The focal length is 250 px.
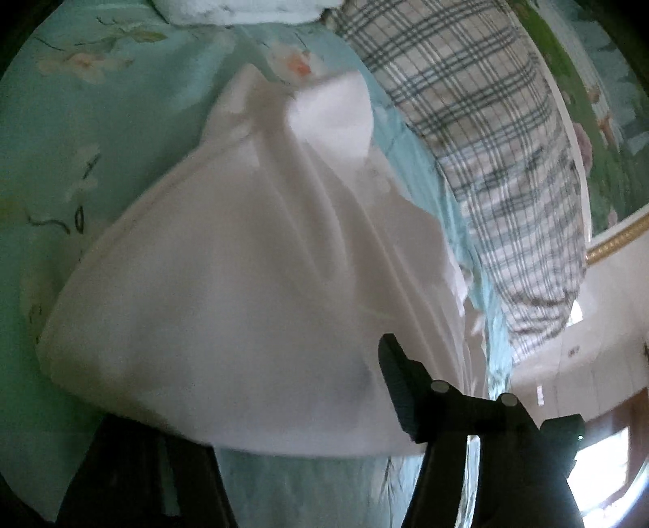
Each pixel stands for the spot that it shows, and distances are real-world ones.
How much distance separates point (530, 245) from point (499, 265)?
0.343ft

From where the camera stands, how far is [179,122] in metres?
0.101

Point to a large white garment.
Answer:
(243, 284)

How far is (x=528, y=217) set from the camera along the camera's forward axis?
1.405 feet

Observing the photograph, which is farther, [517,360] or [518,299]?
[517,360]

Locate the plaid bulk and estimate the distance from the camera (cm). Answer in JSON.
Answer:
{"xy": [486, 142], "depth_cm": 34.8}

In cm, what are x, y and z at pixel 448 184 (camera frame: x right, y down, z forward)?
(24.6, -16.8, 42.0)

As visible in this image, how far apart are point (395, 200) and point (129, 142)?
0.692ft

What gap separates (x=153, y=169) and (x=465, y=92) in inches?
18.94

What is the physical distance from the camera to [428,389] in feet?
0.233

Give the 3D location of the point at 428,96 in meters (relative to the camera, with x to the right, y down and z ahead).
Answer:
(0.195, -0.316, 0.343)

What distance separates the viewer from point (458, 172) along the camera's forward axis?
0.412 metres

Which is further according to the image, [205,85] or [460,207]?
[460,207]

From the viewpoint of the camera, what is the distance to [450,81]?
0.302 meters

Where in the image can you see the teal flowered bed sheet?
(61,162)

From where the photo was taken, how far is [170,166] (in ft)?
0.306

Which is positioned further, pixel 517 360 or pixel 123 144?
pixel 517 360

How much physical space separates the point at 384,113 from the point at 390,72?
10.0cm

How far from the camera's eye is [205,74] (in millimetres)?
119

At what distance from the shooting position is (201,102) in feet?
0.374
